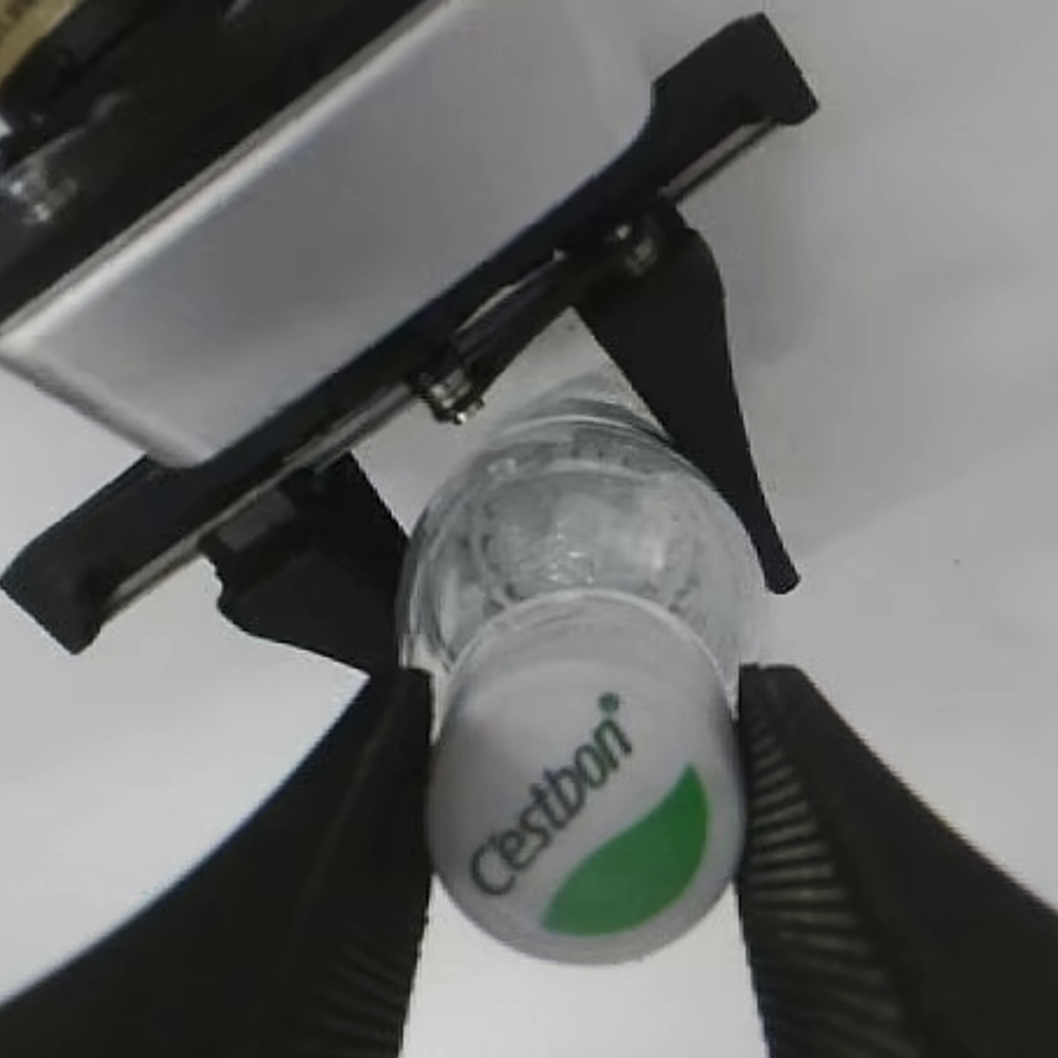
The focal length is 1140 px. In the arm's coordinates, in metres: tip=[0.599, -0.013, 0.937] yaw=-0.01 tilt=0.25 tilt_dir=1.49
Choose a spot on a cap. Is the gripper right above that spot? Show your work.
Cap: pixel (590, 802)
Where the gripper would land: (589, 756)
Error right in the picture ~ -0.001 m
Error up in the picture ~ 0.002 m
Picture right, in the arm's axes = (cos(yaw), sin(yaw)) = (cos(-0.01), sin(-0.01)) = (1.000, -0.010)
Picture up, in the arm's axes = (-sin(yaw), cos(yaw)) = (0.010, 1.000)
Move = error right * picture right + error up * picture up = -0.001 * (1.000, -0.010) + 0.002 * (0.010, 1.000) = (-0.001, 0.002) m
Goal = tip + move = (0.599, -0.013) + (-0.001, 0.002) = (0.598, -0.011) m
Length of the move = sqrt((-0.001)**2 + 0.002**2) = 0.002 m
Lined up (within 0.02 m)? 0.002 < 0.02, so yes
